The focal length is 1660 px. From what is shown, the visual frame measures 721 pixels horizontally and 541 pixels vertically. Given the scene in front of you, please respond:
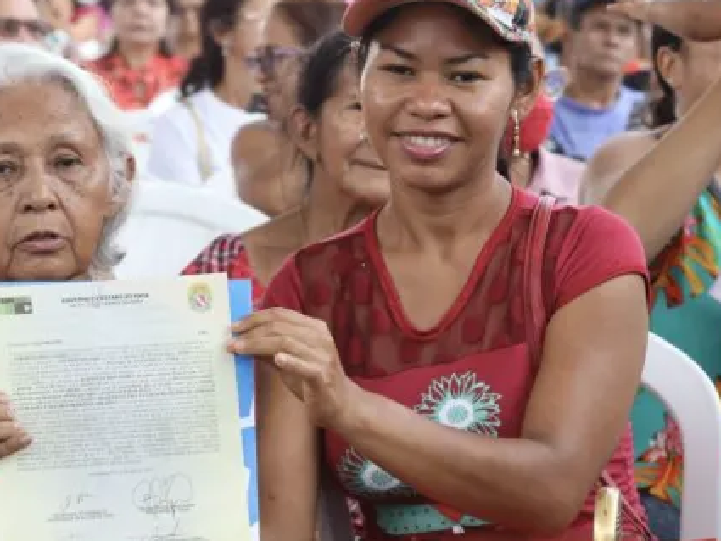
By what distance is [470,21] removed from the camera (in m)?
2.44

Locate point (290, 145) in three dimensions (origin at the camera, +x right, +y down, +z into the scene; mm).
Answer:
(-174, -313, 4158)

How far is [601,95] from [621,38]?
0.25m

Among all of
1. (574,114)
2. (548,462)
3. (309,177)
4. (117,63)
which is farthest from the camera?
(117,63)

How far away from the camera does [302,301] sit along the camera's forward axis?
2.55 metres

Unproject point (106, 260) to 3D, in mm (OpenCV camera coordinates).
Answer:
(-410, -17, 2666)

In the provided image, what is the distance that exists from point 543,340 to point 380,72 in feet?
1.51

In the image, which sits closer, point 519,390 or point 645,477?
point 519,390

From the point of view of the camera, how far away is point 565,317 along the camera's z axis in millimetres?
2413

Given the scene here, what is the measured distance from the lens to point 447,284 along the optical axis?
2.51 meters

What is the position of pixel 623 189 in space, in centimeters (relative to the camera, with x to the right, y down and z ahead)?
(52, -16, 333)

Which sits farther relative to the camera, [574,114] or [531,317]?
[574,114]

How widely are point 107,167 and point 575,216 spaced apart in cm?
72

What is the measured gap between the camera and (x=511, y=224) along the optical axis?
8.29 feet

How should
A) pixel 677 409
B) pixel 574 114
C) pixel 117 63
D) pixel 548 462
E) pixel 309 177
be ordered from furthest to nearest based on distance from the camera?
pixel 117 63 > pixel 574 114 > pixel 309 177 > pixel 677 409 > pixel 548 462

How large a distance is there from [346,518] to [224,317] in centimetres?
62

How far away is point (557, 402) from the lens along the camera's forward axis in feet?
7.72

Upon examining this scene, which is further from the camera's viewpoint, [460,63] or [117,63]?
[117,63]

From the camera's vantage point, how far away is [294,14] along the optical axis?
494 cm

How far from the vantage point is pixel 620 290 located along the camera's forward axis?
2.43m

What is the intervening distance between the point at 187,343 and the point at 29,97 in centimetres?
57

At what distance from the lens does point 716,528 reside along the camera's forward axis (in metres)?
2.87

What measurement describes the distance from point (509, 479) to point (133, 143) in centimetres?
84
